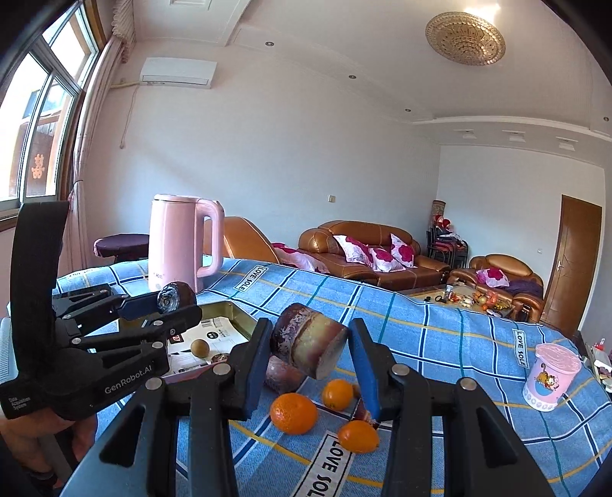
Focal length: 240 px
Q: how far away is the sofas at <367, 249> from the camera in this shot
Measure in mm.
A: 2612
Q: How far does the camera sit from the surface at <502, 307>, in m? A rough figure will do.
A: 1.51
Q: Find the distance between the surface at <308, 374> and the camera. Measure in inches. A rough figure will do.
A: 4
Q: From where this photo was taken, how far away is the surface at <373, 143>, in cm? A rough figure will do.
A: 302
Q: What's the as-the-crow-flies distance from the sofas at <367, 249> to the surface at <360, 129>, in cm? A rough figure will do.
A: 175
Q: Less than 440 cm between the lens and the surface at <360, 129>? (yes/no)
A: yes
